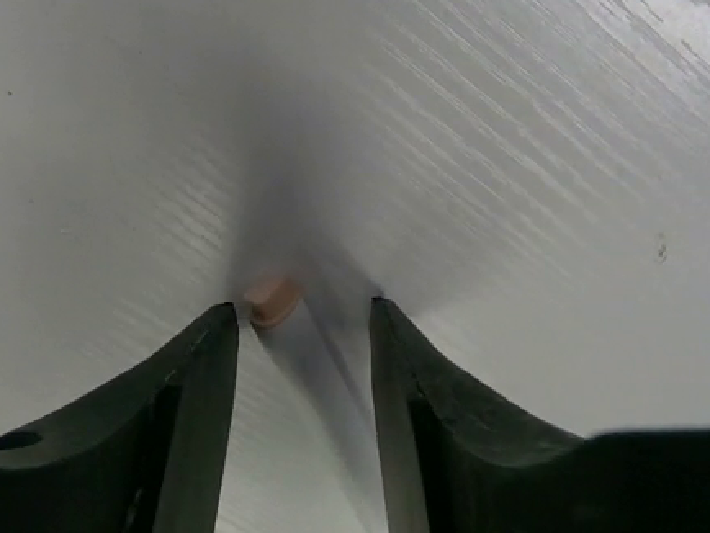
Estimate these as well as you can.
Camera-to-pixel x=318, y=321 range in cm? 15.2cm.
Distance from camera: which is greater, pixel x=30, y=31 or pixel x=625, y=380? Pixel x=625, y=380.
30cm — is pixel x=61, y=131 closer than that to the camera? Yep.
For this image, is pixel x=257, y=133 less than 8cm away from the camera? Nope.
